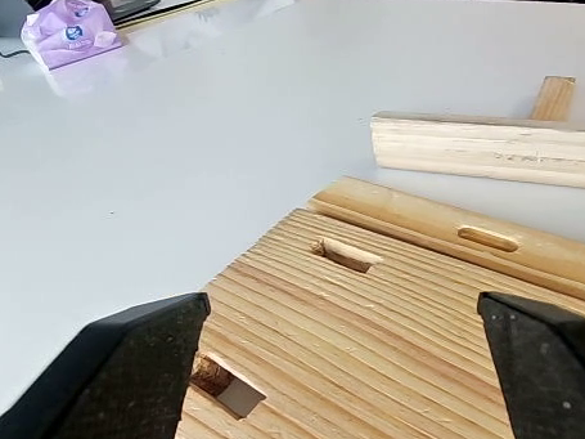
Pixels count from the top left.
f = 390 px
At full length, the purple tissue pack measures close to 12.5 cm.
